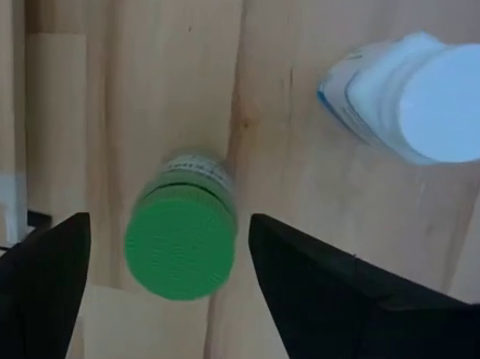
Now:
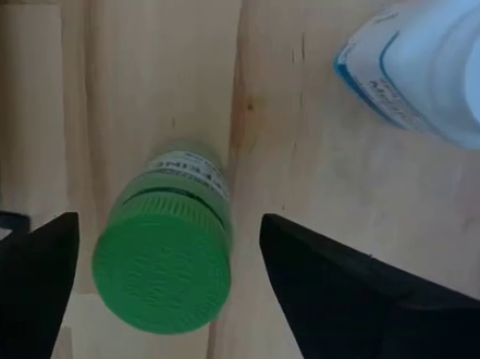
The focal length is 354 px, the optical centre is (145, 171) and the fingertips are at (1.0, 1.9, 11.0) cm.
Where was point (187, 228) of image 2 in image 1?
[200, 215]
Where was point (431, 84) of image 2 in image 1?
[380, 115]
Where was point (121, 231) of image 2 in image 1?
[146, 217]
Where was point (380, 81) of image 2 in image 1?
[347, 108]
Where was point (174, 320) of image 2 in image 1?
[190, 287]
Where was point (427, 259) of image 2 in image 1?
[397, 259]
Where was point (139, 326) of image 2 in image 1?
[160, 294]
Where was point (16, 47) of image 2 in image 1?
[46, 69]
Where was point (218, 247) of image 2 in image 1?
[225, 229]
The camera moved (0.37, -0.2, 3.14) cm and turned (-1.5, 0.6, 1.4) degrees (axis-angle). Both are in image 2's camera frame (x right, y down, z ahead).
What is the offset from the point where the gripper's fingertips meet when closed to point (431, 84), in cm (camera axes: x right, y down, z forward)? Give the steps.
In image 1: (380, 115)
Lens distortion: small
With the camera's turn undone = (380, 115) rotated by (1.5, -0.6, -1.4) degrees = (374, 100)
Shift in x = 374 - 431 = -57 px
Pixels from centre = 374 - 145 = 229 px
Depth = (focal length × move right - pixels from centre × move ahead) / shift = (354 × 0.37 - 229 × 3.14) / (-57) = (130.98 - 719.06) / (-57) = -588.08 / (-57) = 10.3 cm
Right of the camera ≈ 8.5 cm
Down from the camera ≈ -2.6 cm
From the fingertips = (right, down, depth) - fingertips = (8.5, -2.6, 10.3) - (1.0, 1.9, 11.0) = (7.5, -4.5, -0.7) cm
Between the fingers? no
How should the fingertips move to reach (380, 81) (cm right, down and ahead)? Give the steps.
In image 1: (347, 108)
Lens distortion: small
With the camera's turn undone = (347, 108) rotated by (1.5, -0.6, -1.4) degrees = (341, 94)
Shift in x = 341 - 380 = -39 px
Pixels from centre = 341 - 145 = 196 px
Depth = (focal length × move right - pixels from centre × move ahead) / shift = (354 × 0.37 - 196 × 3.14) / (-39) = (130.98 - 615.44) / (-39) = -484.46 / (-39) = 12.4 cm
Right of the camera ≈ 8.4 cm
Down from the camera ≈ -3.2 cm
From the fingertips = (right, down, depth) - fingertips = (8.4, -3.2, 12.4) - (1.0, 1.9, 11.0) = (7.4, -5.1, 1.4) cm
Between the fingers? no
